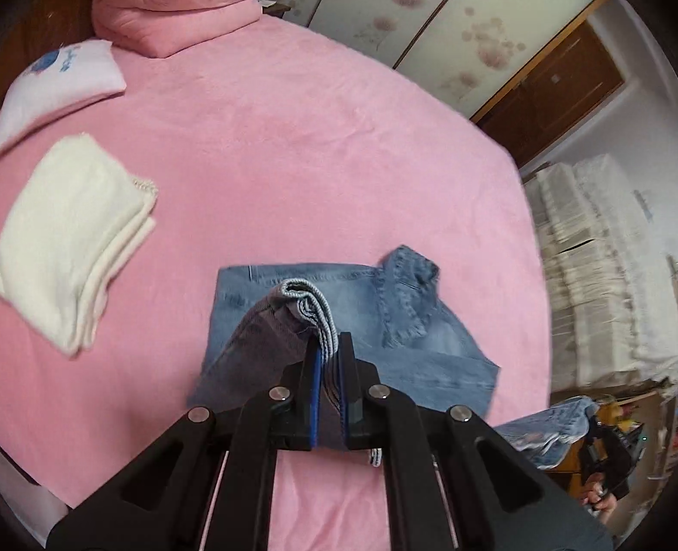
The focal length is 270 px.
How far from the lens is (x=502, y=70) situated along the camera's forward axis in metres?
1.383

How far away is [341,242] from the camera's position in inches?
19.55

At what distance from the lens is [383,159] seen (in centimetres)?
65.7

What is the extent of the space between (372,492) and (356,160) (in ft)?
2.302

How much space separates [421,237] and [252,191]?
1.264 ft

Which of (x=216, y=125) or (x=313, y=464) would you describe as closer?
(x=313, y=464)

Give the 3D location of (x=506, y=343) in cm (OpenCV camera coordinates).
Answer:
(45.9, 18.9, 60.5)

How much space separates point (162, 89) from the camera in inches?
17.72

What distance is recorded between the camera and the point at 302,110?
61.4 cm

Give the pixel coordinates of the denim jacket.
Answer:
(432, 342)

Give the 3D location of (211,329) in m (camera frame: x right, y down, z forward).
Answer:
(-0.179, 0.076, 0.337)

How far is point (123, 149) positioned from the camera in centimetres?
35.9

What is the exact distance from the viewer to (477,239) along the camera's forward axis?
0.707 metres

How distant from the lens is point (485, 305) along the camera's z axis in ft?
2.022

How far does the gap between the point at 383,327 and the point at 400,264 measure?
13.6cm

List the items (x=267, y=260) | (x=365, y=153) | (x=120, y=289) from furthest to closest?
(x=365, y=153), (x=267, y=260), (x=120, y=289)

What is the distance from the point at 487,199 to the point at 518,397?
27.14 inches

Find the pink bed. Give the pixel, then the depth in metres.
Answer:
(295, 168), 0.521 metres
